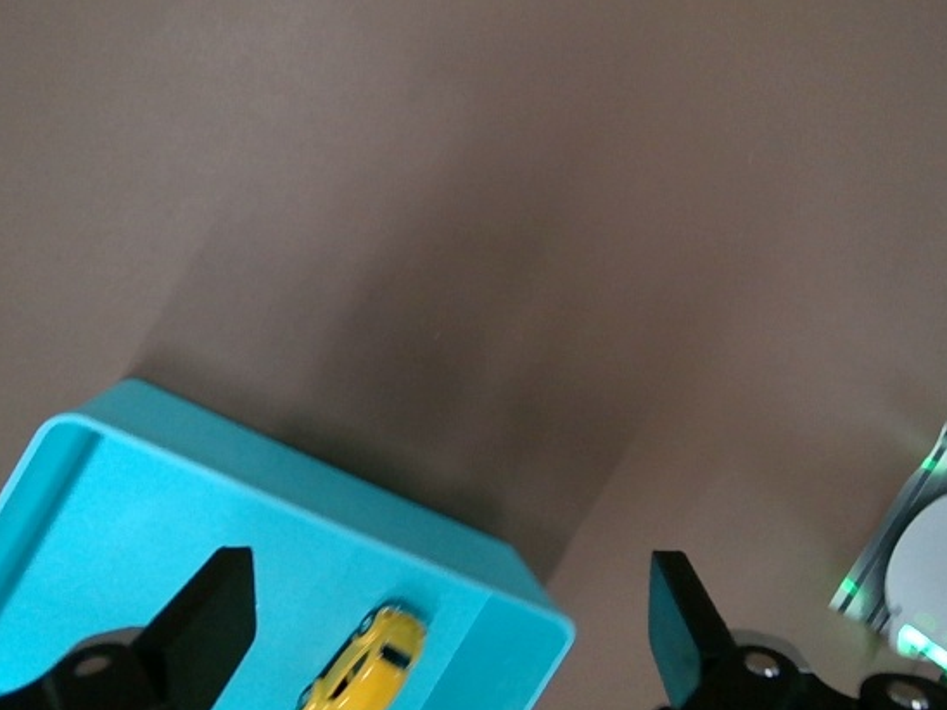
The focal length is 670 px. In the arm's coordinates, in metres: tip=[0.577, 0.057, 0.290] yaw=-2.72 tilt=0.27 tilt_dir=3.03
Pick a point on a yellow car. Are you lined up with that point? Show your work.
Yellow car: at (360, 683)
Spot straight below the gripper: (377, 308)
Offset right in the picture ≈ -0.031 m
Offset up in the picture ≈ -0.250 m
Picture right, in the arm's axes = (cos(yaw), sin(yaw)) = (cos(-2.72), sin(-2.72)) = (-0.912, -0.409)
Picture up, in the arm's axes = (-sin(yaw), cos(yaw)) = (0.409, -0.912)
Move = offset right * picture right + offset up * picture up = -0.031 * (-0.912, -0.409) + (-0.250) * (0.409, -0.912) = (-0.074, 0.241) m
Goal = tip + move = (0.577, 0.057) + (-0.074, 0.241) = (0.503, 0.298) m
Distance to move = sqrt((-0.074)^2 + 0.241^2) = 0.252 m
Lined up (within 0.02 m)? 0.252 >= 0.02, so no
